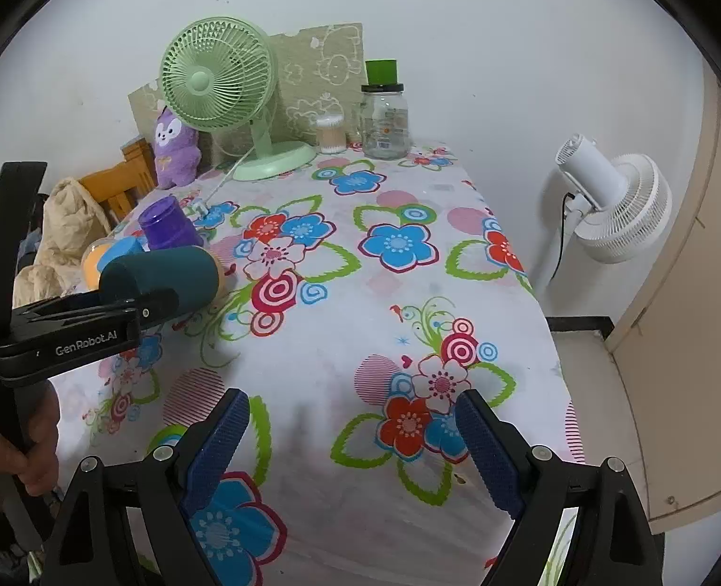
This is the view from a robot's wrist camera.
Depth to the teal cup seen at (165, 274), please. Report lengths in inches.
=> The depth is 7.0in.
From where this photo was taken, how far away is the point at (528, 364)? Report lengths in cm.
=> I'd say 18.6cm.
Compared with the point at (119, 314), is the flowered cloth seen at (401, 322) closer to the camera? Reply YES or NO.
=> NO
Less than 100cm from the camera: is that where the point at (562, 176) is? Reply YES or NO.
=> YES
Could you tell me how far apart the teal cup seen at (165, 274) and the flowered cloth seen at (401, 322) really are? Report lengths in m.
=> Around 0.183m.
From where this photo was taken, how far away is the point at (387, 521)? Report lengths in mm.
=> The point at (387, 521) sits about 124mm away.
